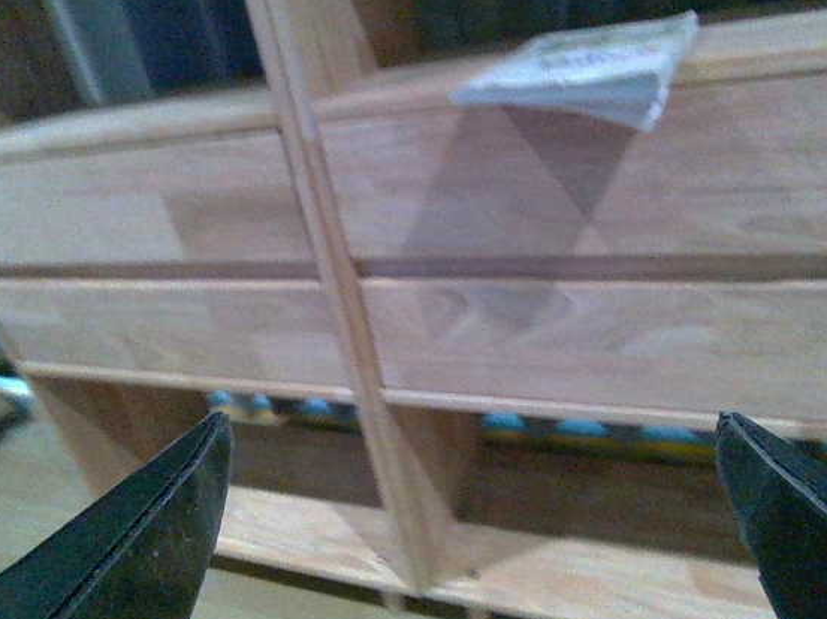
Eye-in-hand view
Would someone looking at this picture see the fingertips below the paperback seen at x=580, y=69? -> yes
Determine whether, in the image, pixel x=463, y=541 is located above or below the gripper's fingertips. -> below
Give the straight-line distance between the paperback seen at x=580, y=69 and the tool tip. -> roughly 34.9 cm
